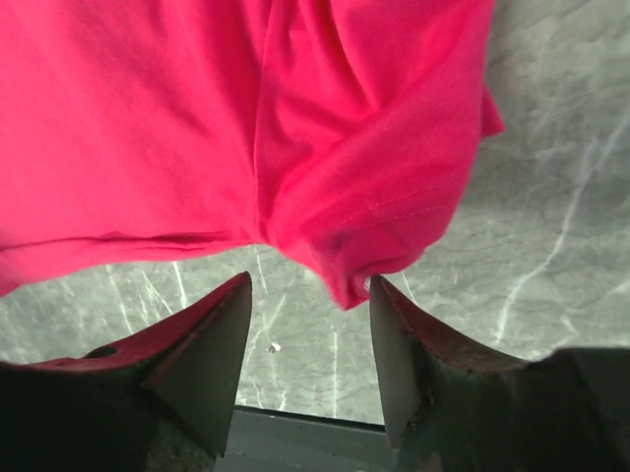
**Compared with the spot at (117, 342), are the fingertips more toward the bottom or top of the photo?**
The fingertips are closer to the top edge than the spot at (117, 342).

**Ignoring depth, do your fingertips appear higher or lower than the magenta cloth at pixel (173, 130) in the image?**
In the image, the fingertips appear lower than the magenta cloth at pixel (173, 130).

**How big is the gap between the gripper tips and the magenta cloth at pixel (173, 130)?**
Around 12.5 centimeters to the magenta cloth.

